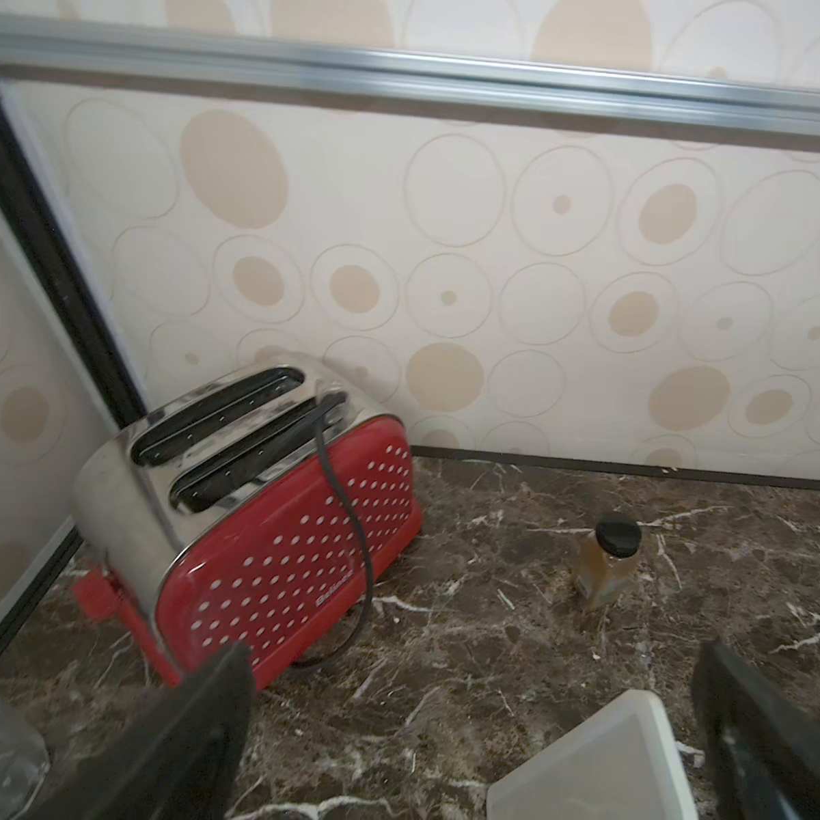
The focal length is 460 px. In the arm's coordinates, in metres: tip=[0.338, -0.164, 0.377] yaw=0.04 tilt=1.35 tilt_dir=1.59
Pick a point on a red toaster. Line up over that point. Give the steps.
Red toaster: at (212, 519)
Going straight down, the gripper lands: below the picture
Error right in the picture: about -0.160 m
Error up in the picture: about 0.161 m
Picture right, in the arm's axes = (cos(yaw), sin(yaw)) = (cos(0.04), sin(0.04)) = (0.999, 0.040)
Picture up, in the arm's axes = (-sin(yaw), cos(yaw)) = (-0.040, 0.999)
Move = error right * picture right + error up * picture up = -0.160 * (0.999, 0.040) + 0.161 * (-0.040, 0.999) = (-0.166, 0.154) m
Target = tip + move = (0.338, -0.164) + (-0.166, 0.154) = (0.172, -0.010) m
Length of the move = sqrt((-0.166)^2 + 0.154^2) = 0.226 m
Lined up before the move (within 0.02 m)? 0.226 >= 0.02, so no
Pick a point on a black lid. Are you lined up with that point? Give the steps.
Black lid: at (618, 534)
Going straight down, the gripper lands: below the picture
Error right in the picture: about 0.175 m
Error up in the picture: about 0.231 m
Picture right, in the arm's axes = (cos(yaw), sin(yaw)) = (cos(0.04), sin(0.04)) = (0.999, 0.040)
Picture up, in the arm's axes = (-sin(yaw), cos(yaw)) = (-0.040, 0.999)
Move = error right * picture right + error up * picture up = 0.175 * (0.999, 0.040) + 0.231 * (-0.040, 0.999) = (0.166, 0.238) m
Target = tip + move = (0.338, -0.164) + (0.166, 0.238) = (0.504, 0.074) m
Length of the move = sqrt(0.166^2 + 0.238^2) = 0.290 m
Lined up (within 0.02 m)? 0.290 >= 0.02, so no
